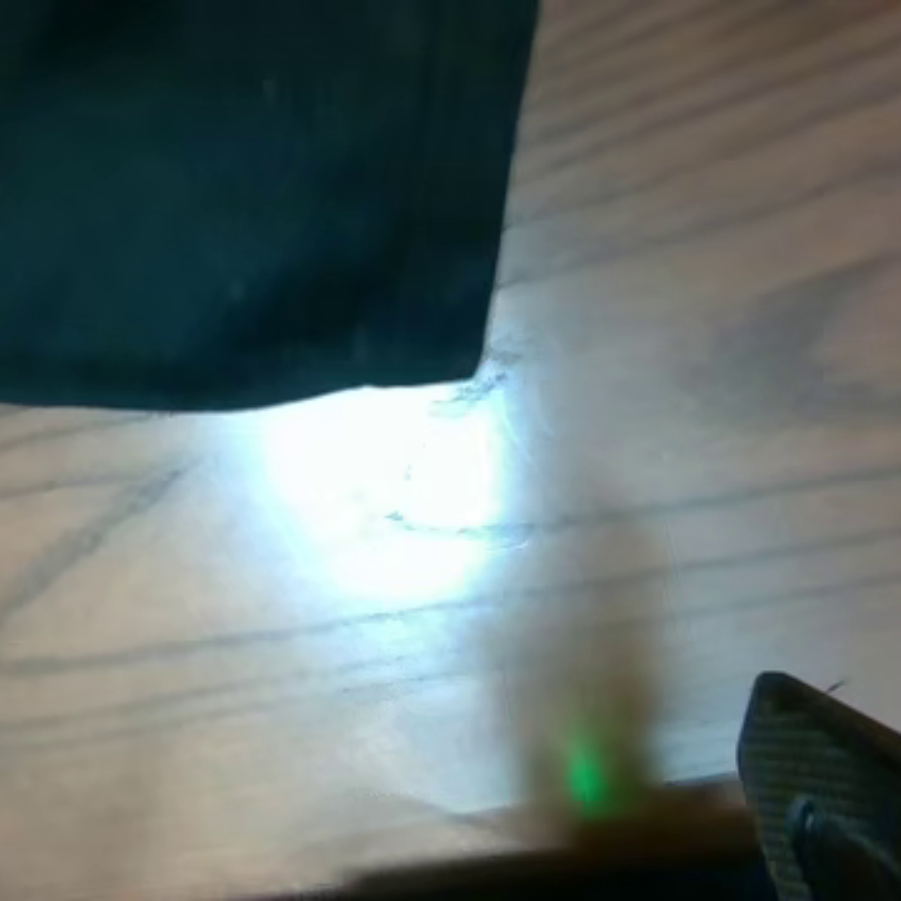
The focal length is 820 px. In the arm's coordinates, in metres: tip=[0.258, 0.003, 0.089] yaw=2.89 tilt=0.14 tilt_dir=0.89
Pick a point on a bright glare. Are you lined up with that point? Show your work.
Bright glare: at (369, 476)
Where the gripper would land: (364, 358)
Offset right in the image ~ 0.002 m
Offset up in the image ~ -0.033 m
Image right, in the arm's axes = (cos(yaw), sin(yaw)) = (cos(2.89), sin(2.89)) = (-0.969, 0.249)
Image up, in the arm's axes = (-sin(yaw), cos(yaw)) = (-0.249, -0.969)
Move = offset right * image right + offset up * image up = 0.002 * (-0.969, 0.249) + (-0.033) * (-0.249, -0.969) = (0.006, 0.032) m
Target = tip + move = (0.258, 0.003) + (0.006, 0.032) = (0.264, 0.035) m
Length of the move = sqrt(0.006**2 + 0.032**2) = 0.033 m
Lined up (within 0.02 m)? 0.033 >= 0.02, so no
